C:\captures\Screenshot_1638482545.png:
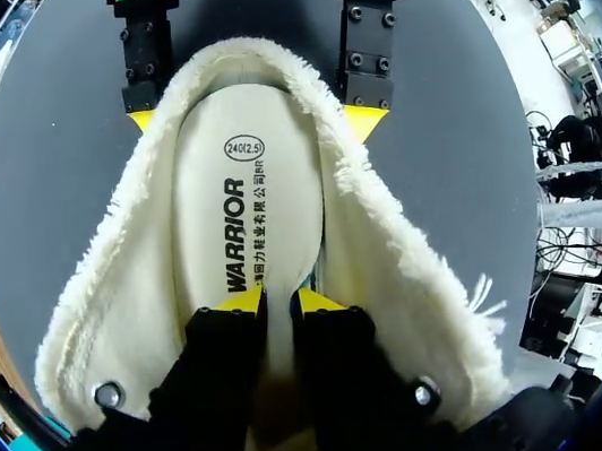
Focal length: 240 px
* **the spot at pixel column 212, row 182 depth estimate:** 102 millimetres
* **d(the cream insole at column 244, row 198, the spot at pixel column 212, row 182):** 17 millimetres
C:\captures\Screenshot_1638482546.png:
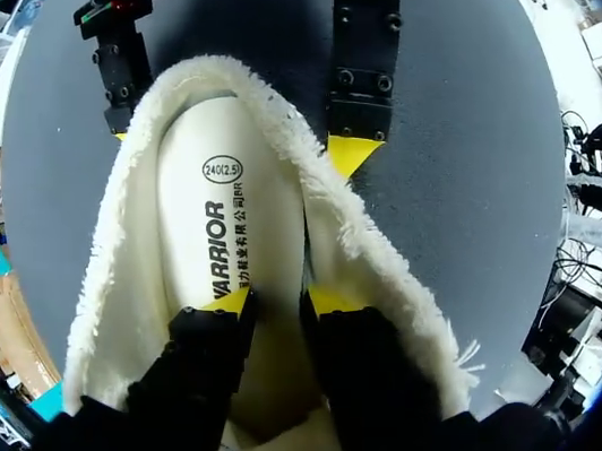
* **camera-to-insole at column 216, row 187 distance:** 93 millimetres
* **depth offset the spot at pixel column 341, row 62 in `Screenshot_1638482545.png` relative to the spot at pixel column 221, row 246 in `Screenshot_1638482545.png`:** -24 millimetres
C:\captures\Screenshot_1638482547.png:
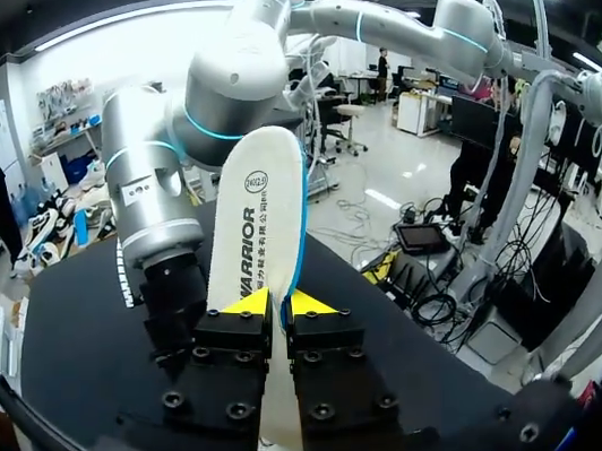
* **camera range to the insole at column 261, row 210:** 124 millimetres
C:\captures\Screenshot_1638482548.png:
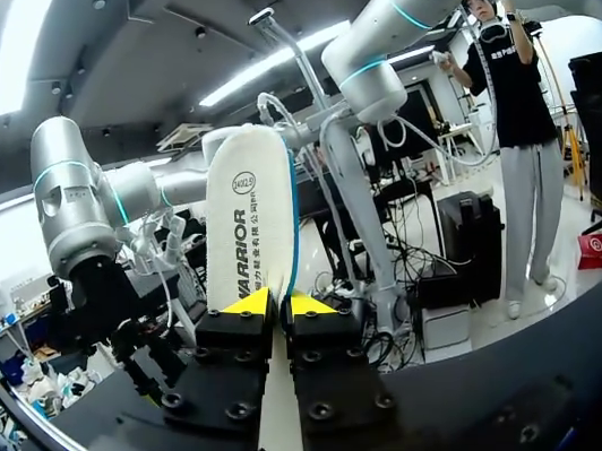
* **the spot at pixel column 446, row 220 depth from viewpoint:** 1186 millimetres
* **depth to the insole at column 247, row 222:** 131 millimetres
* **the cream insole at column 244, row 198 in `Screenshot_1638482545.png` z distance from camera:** 104 millimetres
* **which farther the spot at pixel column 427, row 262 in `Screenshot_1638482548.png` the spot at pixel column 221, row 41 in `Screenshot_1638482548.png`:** the spot at pixel column 221, row 41 in `Screenshot_1638482548.png`
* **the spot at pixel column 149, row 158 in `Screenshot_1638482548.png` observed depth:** 4487 millimetres
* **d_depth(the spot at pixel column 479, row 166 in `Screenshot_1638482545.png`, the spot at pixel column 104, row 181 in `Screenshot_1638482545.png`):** 23 millimetres
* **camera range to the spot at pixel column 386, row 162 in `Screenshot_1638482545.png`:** 126 millimetres
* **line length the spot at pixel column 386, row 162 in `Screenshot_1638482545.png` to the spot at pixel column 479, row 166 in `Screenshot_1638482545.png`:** 81 millimetres
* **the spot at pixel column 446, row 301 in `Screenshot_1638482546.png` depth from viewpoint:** 123 millimetres
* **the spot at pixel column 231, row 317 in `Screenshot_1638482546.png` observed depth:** 78 millimetres
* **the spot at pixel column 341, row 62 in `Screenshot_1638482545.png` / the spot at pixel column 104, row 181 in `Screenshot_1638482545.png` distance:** 149 millimetres
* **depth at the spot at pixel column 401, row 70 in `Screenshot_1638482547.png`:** 5109 millimetres
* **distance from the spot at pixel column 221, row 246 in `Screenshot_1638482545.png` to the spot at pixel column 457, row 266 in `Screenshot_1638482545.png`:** 146 millimetres
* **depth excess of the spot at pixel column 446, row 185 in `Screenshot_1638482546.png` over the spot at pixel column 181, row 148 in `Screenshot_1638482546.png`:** 21 millimetres
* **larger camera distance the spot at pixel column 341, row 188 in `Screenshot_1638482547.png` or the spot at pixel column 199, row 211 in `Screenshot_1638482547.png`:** the spot at pixel column 341, row 188 in `Screenshot_1638482547.png`
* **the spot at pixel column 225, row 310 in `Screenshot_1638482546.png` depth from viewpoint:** 84 millimetres
